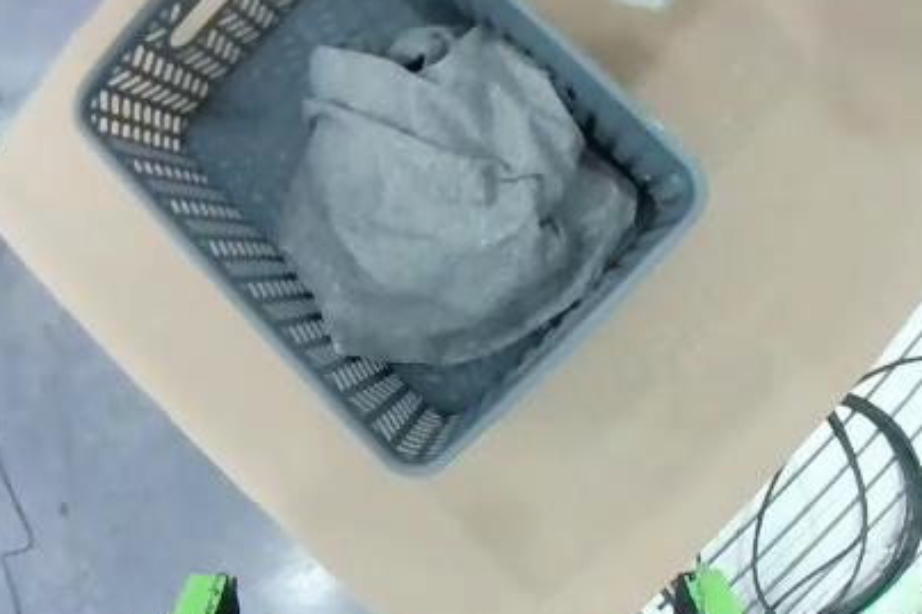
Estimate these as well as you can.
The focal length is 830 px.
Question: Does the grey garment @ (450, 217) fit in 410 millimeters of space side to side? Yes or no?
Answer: yes

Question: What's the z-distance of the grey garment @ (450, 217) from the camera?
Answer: 458 millimeters

